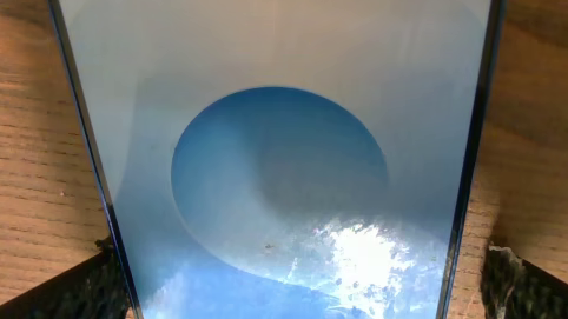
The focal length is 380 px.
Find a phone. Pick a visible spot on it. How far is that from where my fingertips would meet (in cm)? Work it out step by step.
Where the fingertips would meet: at (310, 274), depth ≈ 9.5 cm
Phone: at (278, 48), depth ≈ 6.7 cm
Ahead = object depth - fingertip depth = 6.7 - 9.5 = -2.8 cm
Right of the fingertips ≈ -0.5 cm
Down from the fingertips ≈ -4.9 cm
Straight-line distance = √(ahead² + right² + down²) = √((-2.8)² + (-0.5)² + (-4.9)²) = 5.7 cm
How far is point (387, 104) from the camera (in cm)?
7.1
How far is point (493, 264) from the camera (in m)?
0.09
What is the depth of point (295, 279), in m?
0.09
